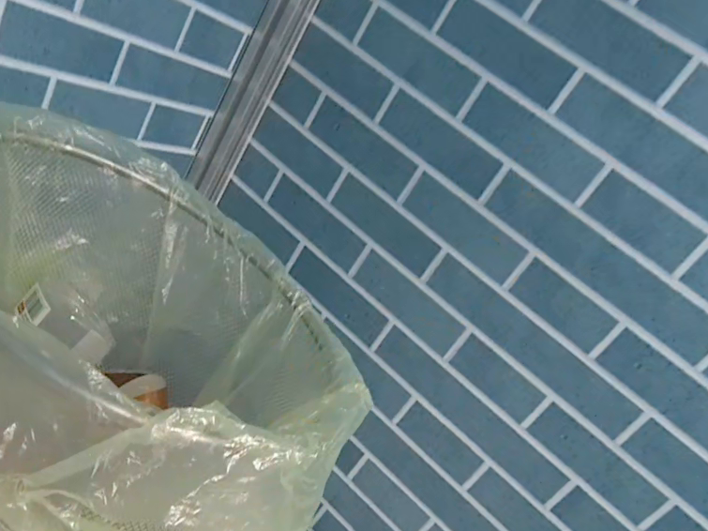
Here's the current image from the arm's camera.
[INFO] the surface at (x=439, y=445) camera range (centimeters): 65.8
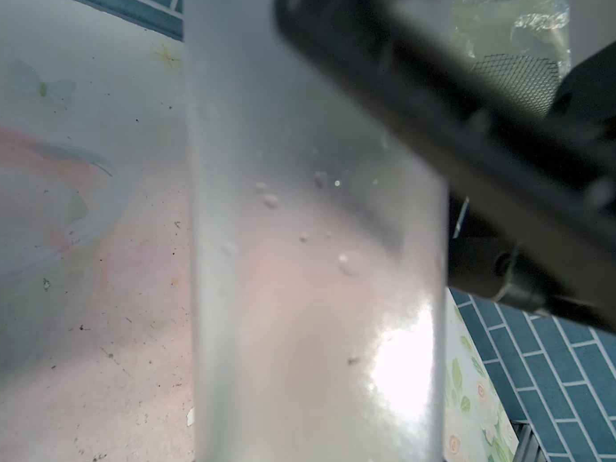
[INFO] the surface at (x=111, y=193) camera range (centimeters): 27.2
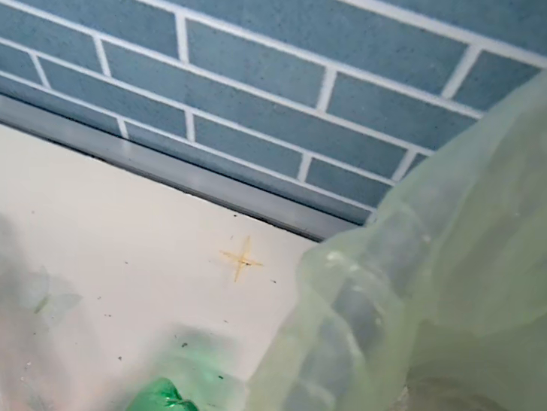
[INFO] the surface at (x=53, y=168) camera range (centimeters): 40.6
